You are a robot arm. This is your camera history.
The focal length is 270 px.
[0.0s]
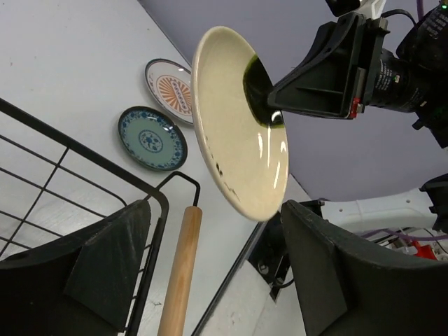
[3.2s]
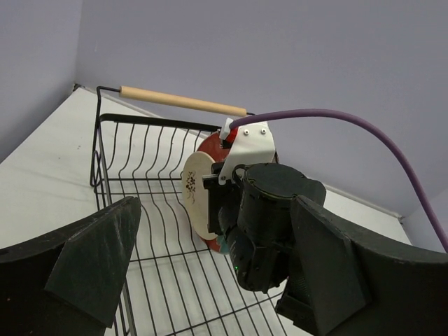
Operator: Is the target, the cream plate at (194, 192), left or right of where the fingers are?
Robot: left
